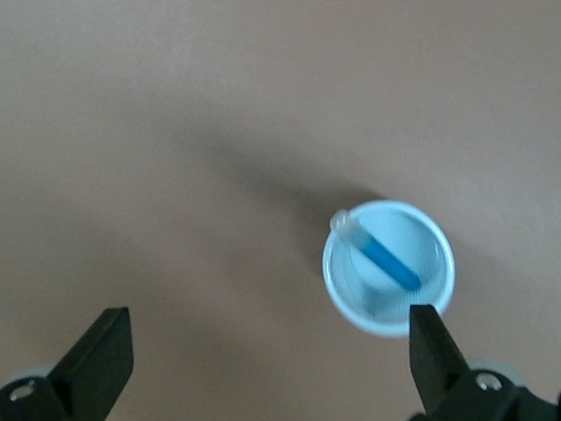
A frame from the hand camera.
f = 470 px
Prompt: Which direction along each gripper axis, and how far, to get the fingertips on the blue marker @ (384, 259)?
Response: 0.076 metres right, 0.054 metres down, 0.193 metres forward

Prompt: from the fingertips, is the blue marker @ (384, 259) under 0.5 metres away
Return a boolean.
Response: true

